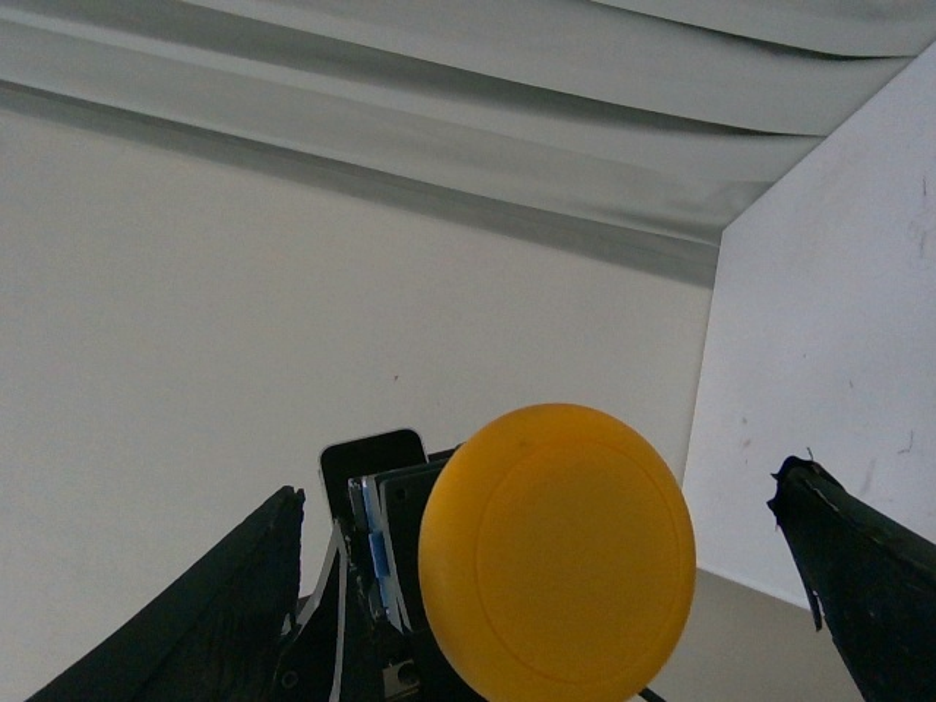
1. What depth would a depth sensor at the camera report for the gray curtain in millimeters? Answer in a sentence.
The gray curtain sits about 611 mm away.
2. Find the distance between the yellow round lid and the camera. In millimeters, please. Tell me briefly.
About 71 mm.
